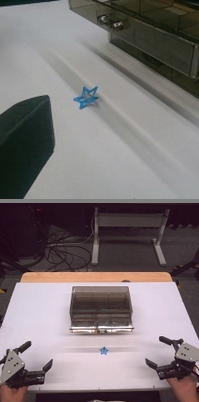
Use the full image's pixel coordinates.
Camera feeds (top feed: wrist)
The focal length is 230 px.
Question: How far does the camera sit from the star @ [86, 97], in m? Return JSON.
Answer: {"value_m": 0.278}

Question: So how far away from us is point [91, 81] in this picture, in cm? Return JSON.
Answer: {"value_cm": 30.7}

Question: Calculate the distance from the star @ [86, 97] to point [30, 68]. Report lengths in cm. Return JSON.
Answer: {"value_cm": 10.9}

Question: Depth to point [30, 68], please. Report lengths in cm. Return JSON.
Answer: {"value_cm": 34.0}

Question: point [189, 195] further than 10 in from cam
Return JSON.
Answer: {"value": false}

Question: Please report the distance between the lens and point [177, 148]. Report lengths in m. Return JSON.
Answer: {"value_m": 0.210}

